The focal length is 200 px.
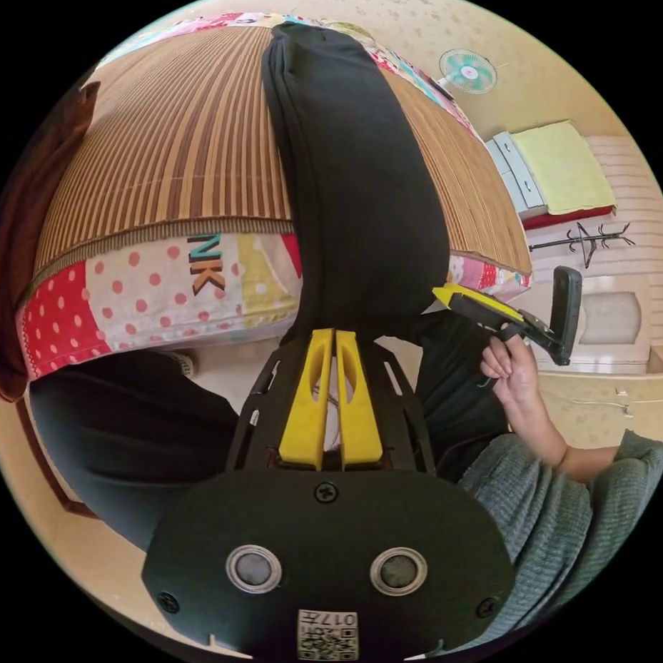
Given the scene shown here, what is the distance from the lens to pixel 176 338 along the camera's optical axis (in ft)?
0.55

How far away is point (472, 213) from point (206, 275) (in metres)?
0.65

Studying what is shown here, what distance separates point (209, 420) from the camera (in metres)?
0.23

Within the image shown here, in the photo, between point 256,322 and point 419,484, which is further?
point 256,322

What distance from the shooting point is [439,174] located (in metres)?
0.36

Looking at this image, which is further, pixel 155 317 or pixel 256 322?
pixel 256 322

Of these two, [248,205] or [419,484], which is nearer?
[419,484]

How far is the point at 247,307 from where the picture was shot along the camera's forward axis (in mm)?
188

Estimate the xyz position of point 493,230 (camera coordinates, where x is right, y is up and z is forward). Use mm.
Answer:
(587, 375, 535)

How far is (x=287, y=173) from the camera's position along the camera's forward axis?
17.6 centimetres

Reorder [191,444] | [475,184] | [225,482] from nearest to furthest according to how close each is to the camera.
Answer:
[225,482] < [191,444] < [475,184]

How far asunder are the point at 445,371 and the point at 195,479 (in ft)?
1.90

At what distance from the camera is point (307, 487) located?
0.05 meters

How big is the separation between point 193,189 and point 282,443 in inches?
8.54

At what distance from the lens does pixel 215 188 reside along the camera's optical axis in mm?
144

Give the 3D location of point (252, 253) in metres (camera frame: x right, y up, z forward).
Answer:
(-0.073, 0.072, 0.171)

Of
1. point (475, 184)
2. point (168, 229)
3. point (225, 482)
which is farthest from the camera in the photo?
point (475, 184)

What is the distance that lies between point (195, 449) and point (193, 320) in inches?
5.70

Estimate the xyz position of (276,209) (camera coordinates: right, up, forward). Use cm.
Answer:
(-5.5, 12.2, 17.7)

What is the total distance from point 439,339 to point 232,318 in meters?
0.58

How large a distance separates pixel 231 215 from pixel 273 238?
46mm

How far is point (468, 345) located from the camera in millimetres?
467

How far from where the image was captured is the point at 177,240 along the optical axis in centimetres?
13.2
